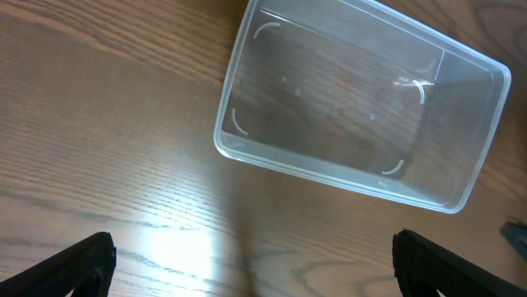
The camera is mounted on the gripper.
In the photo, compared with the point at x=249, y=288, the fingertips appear higher.
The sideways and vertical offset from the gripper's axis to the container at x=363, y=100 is 14 cm right and 3 cm down.
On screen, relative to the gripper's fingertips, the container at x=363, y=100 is higher.
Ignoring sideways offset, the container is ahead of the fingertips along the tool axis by 31 cm.
